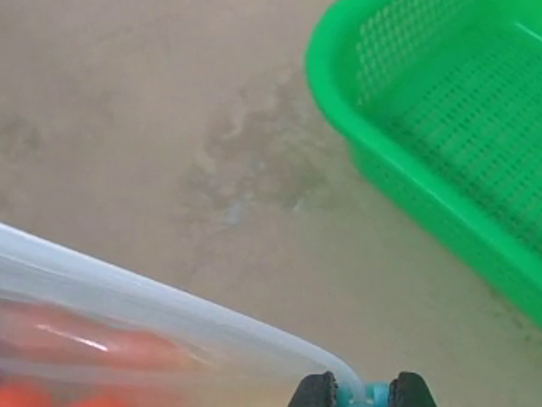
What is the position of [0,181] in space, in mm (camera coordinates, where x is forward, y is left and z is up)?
(444, 168, 14)

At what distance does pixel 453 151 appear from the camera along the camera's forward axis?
1.500ft

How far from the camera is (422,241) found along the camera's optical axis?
0.430 metres

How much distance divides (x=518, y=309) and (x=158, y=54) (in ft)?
1.000

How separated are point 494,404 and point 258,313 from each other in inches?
5.82

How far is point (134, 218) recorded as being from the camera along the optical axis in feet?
1.424

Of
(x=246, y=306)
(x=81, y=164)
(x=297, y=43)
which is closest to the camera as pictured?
(x=246, y=306)

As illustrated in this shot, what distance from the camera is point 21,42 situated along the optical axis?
498 mm

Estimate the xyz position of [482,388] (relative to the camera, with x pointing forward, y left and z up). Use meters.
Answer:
(0.387, -0.124, -0.109)

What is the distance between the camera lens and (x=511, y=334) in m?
0.403

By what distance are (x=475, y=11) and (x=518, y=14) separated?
4.0 centimetres

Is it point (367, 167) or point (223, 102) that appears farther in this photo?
point (223, 102)

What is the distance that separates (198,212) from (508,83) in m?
0.248

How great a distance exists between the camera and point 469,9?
490mm

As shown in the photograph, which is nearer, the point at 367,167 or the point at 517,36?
the point at 367,167

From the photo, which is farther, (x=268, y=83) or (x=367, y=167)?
(x=268, y=83)

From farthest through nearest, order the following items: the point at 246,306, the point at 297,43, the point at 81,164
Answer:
the point at 297,43 > the point at 81,164 > the point at 246,306

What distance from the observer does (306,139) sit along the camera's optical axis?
46.4cm

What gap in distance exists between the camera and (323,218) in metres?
0.437

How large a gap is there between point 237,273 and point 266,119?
0.379ft

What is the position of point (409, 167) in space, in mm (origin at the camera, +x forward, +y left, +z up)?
(345, -72, 19)

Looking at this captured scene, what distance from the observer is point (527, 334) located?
0.403 meters

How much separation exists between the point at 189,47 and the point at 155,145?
0.285 feet
